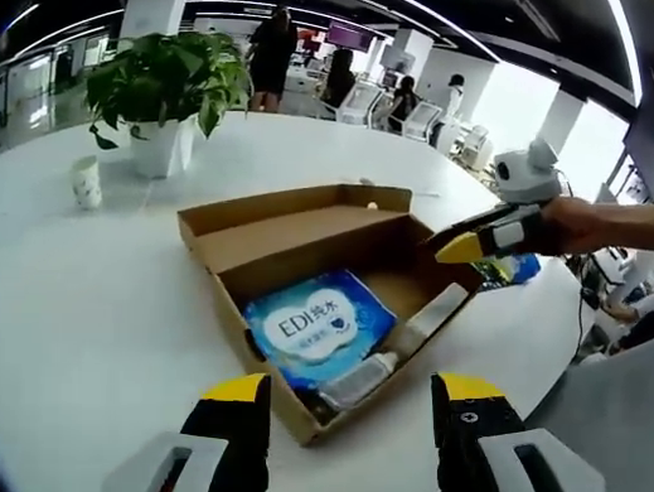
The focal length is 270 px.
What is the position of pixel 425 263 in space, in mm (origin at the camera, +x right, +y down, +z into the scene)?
(147, 25, 380)

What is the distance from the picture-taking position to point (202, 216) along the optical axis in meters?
0.33

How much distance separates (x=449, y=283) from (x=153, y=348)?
0.39m

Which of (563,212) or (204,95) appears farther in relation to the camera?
(204,95)

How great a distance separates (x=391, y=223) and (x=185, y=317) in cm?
29.5

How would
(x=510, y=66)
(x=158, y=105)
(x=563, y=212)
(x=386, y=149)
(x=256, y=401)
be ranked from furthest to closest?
(x=510, y=66) → (x=386, y=149) → (x=158, y=105) → (x=563, y=212) → (x=256, y=401)

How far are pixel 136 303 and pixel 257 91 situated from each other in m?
2.79

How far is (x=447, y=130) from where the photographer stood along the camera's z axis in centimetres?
363.8

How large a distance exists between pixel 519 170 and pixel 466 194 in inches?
25.87

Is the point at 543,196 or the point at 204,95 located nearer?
the point at 543,196

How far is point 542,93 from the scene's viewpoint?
316.9cm

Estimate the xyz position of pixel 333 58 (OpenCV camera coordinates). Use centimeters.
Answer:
(1.2, -204.5, 238.3)

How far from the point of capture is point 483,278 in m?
0.31

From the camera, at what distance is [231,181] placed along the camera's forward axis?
50.8 centimetres

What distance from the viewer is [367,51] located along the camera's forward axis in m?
2.78

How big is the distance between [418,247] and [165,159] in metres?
0.50

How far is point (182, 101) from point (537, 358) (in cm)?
77.5

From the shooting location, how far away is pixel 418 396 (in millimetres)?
256

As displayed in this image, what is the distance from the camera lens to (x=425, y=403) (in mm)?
250

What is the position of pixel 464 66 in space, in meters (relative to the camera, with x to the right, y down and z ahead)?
(2.953, -4.159, 4.412)

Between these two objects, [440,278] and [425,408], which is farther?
[440,278]

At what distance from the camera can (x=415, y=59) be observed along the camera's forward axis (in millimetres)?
3276

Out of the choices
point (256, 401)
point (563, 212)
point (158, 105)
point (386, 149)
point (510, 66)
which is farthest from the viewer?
point (510, 66)
